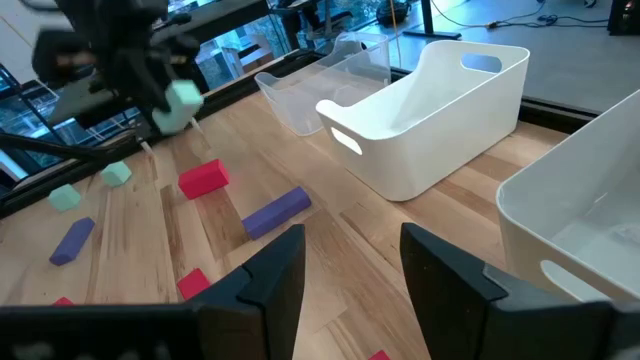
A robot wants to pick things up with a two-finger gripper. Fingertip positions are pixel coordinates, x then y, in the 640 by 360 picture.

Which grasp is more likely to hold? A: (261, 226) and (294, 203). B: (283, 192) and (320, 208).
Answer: B

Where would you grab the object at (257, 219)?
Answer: [[244, 239], [314, 197]]

